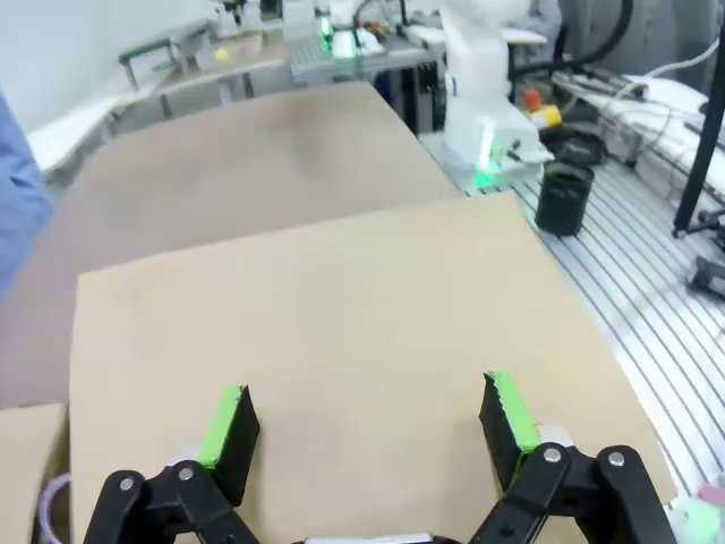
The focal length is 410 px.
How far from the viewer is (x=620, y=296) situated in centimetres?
49.0

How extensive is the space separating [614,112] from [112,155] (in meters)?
1.023

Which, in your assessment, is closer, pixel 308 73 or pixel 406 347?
pixel 406 347

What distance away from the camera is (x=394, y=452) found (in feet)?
0.490

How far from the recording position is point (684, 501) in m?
0.276

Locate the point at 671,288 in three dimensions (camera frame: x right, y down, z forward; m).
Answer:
(0.456, 0.015, 0.487)

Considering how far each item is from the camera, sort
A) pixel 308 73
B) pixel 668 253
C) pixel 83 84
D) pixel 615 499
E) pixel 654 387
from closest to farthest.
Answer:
pixel 615 499 < pixel 654 387 < pixel 668 253 < pixel 308 73 < pixel 83 84

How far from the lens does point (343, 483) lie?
14.2 cm

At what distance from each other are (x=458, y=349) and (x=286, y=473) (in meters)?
0.091

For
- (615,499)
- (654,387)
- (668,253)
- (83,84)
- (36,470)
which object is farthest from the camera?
(83,84)

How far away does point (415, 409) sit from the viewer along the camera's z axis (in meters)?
0.161

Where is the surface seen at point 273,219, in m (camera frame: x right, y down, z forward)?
(-0.094, -0.062, 0.425)

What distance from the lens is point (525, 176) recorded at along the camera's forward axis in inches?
27.94

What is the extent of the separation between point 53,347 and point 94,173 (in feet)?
1.353

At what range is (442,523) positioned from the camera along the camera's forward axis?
128 millimetres

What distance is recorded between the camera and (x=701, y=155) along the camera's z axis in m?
0.347

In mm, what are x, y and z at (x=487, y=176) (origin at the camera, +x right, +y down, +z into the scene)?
(231, -187, 719)

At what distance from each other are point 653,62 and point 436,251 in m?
3.244

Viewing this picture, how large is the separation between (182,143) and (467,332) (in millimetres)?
615

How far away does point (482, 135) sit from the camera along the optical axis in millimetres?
694

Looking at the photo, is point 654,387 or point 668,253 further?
point 668,253

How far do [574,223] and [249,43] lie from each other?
1.698m

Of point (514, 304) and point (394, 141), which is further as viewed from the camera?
point (394, 141)
